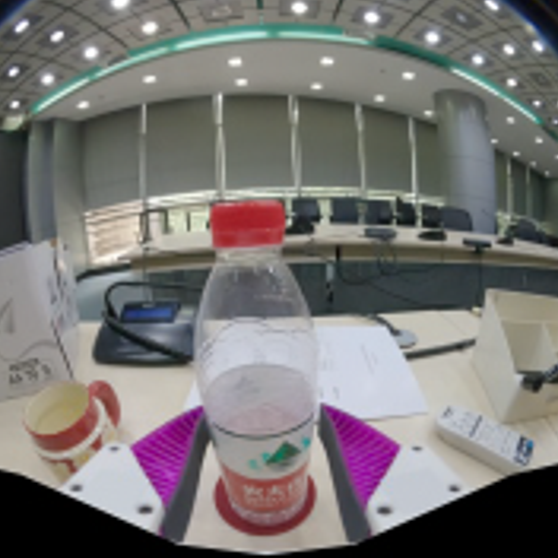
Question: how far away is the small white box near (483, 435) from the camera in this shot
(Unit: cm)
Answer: Roughly 18.6 cm from the viewpoint.

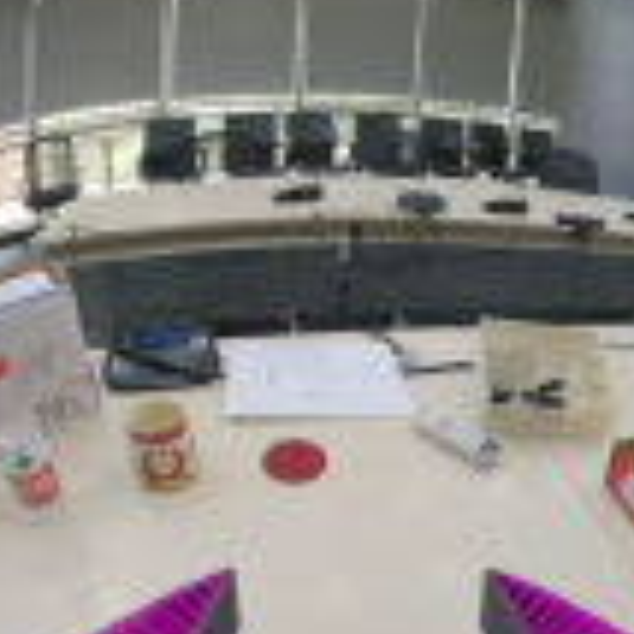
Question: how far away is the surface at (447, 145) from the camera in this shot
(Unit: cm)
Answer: Roughly 547.0 cm from the viewpoint.

